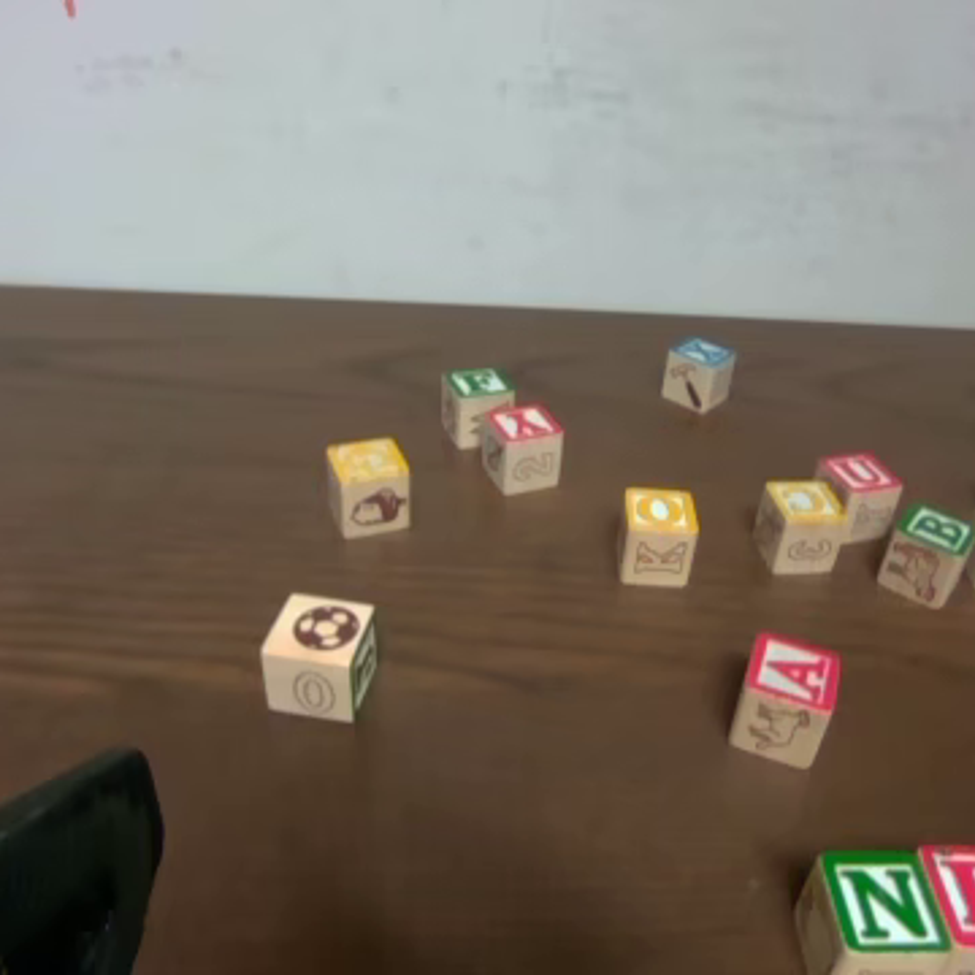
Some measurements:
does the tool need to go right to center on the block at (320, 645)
No.
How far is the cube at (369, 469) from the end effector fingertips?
Around 0.295 m to the cube at (369, 469).
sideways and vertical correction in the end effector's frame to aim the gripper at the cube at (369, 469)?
To center the cube at (369, 469) on the tool axis, the gripper moves 0.088 m to the left and 0.085 m down.
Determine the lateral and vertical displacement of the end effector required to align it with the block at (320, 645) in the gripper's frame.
Shift 0.084 m to the left and 0.100 m down.
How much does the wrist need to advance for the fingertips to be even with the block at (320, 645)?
Something like 0.165 m.
